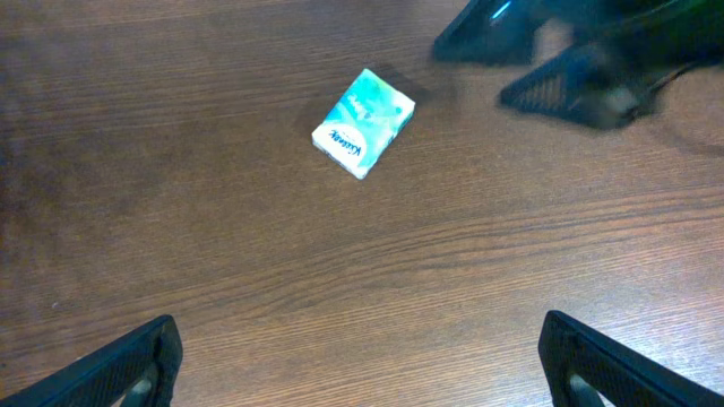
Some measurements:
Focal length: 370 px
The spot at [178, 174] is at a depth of thirty centimetres.
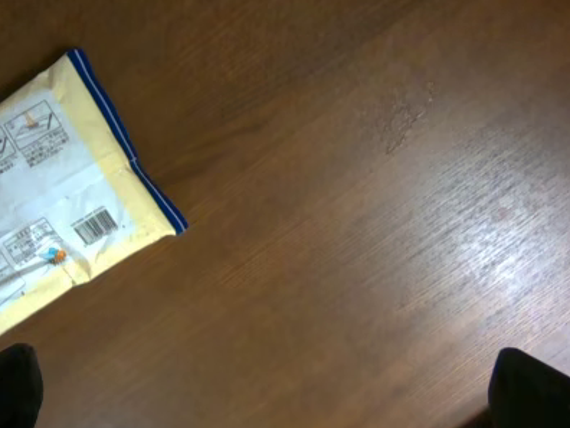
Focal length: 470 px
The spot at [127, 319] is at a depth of thirty-five centimetres.
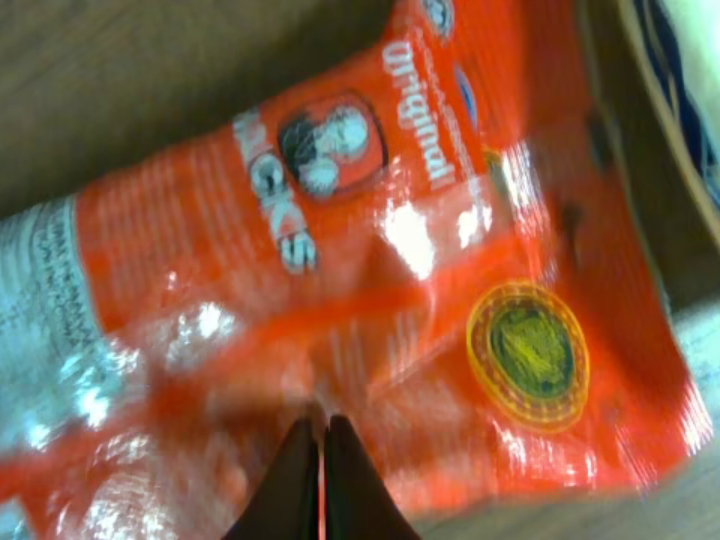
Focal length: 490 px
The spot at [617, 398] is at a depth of ten centimetres.
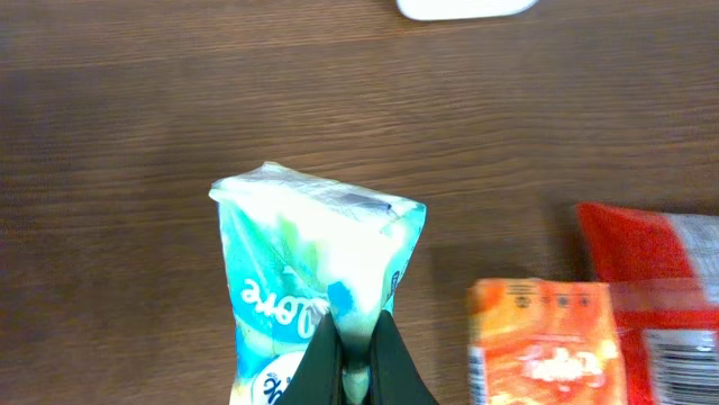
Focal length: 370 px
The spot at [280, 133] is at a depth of twenty-one centimetres.
